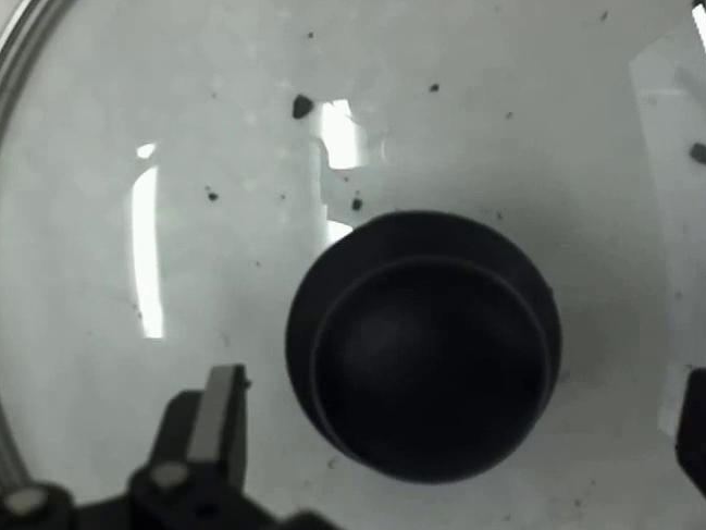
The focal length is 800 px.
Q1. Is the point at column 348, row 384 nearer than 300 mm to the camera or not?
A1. Yep.

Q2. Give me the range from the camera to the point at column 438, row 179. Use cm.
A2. 20.3 cm.

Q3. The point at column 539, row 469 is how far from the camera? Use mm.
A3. 212 mm.

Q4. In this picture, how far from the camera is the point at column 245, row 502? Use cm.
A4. 10.9 cm.

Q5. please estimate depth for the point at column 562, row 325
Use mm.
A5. 206 mm.

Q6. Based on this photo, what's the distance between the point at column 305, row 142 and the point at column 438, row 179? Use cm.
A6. 3.5 cm.

